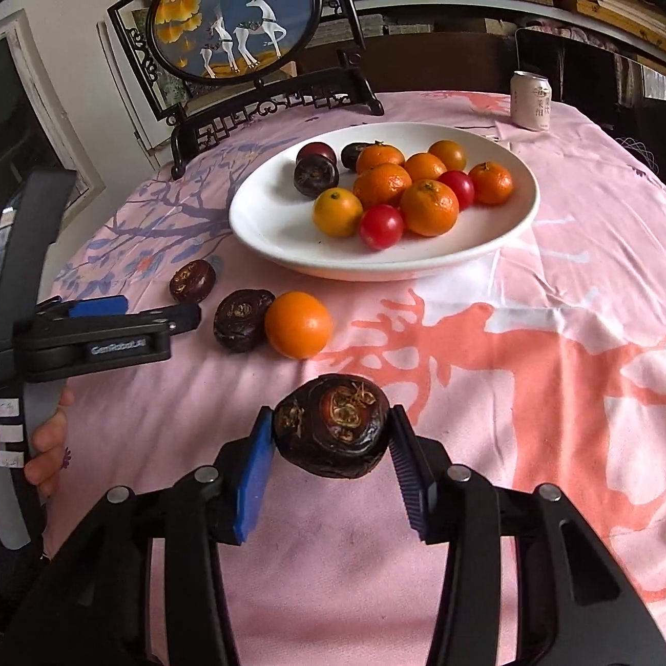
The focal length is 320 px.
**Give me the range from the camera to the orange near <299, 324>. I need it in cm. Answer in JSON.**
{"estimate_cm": 16.4}

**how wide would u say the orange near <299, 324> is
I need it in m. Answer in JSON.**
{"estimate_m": 0.038}

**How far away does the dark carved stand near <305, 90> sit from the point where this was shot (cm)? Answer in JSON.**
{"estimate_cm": 44.6}

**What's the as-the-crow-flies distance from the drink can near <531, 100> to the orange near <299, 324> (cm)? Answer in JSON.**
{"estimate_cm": 45.6}

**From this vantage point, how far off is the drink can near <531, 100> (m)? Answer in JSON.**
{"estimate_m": 0.285}

